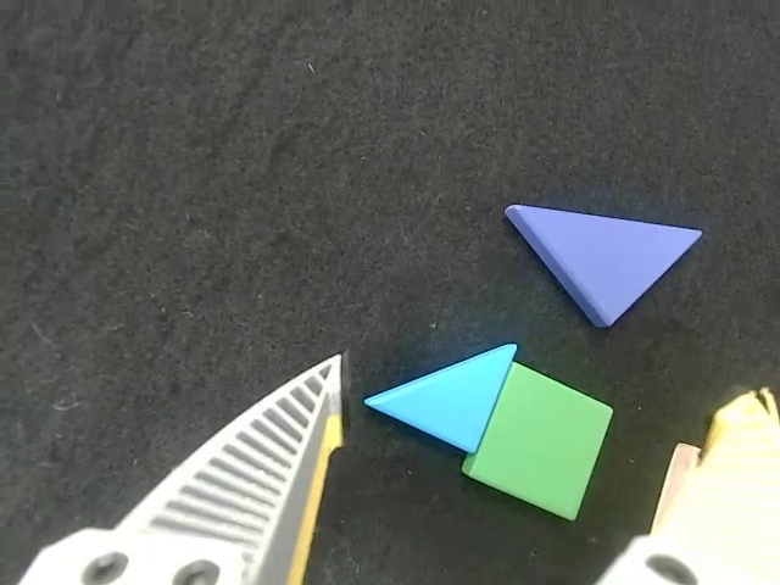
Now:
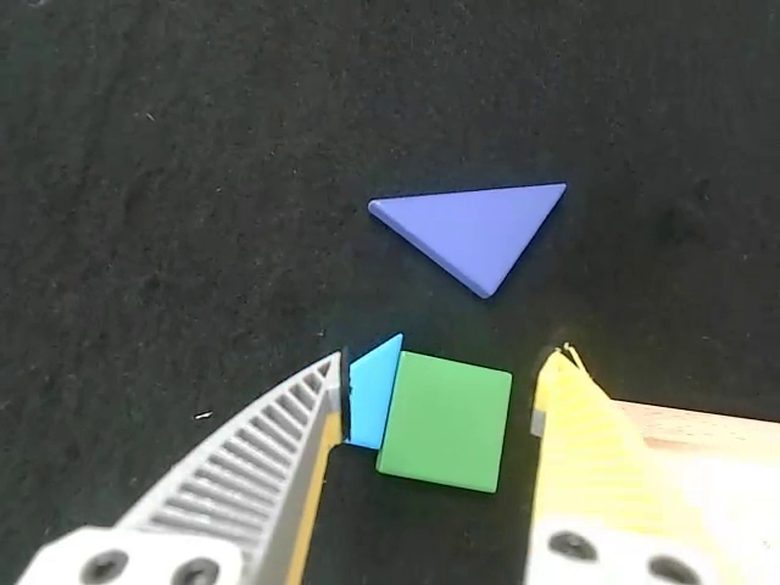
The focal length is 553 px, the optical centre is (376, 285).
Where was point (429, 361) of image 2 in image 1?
[536, 377]
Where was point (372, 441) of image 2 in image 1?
[468, 444]
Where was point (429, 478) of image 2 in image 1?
[516, 493]
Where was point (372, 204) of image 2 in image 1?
[512, 208]
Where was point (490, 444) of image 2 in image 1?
[580, 473]
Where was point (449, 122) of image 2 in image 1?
[598, 142]
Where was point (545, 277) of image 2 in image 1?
[659, 319]
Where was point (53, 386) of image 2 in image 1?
[167, 319]
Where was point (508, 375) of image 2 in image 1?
[609, 409]
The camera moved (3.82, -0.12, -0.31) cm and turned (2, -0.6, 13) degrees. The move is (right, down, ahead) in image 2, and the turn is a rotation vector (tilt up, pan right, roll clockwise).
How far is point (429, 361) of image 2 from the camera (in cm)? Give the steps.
In image 1: (536, 377)
Lens distortion: small
Without the rotation = (536, 377) rotated by (-2, 0.6, -13) degrees = (562, 358)
Parallax in x = 562 - 429 = 133 px
Pixels from centre = 562 - 376 = 186 px
Depth = (focal length * move right - pixels from centre * move ahead) / parallax = (553 * 3.82 - 186 * (-0.31)) / 133 = (2112.46 - (-57.66)) / 133 = 2170.12 / 133 = 16.3 cm
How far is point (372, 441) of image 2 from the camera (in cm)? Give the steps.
In image 1: (468, 444)
Lens distortion: small
Without the rotation = (468, 444) rotated by (-2, 0.6, -13) degrees = (511, 439)
Parallax in x = 511 - 372 = 139 px
Pixels from centre = 511 - 376 = 135 px
Depth = (focal length * move right - pixels from centre * move ahead) / parallax = (553 * 3.82 - 135 * (-0.31)) / 139 = (2112.46 - (-41.85)) / 139 = 2154.31 / 139 = 15.5 cm
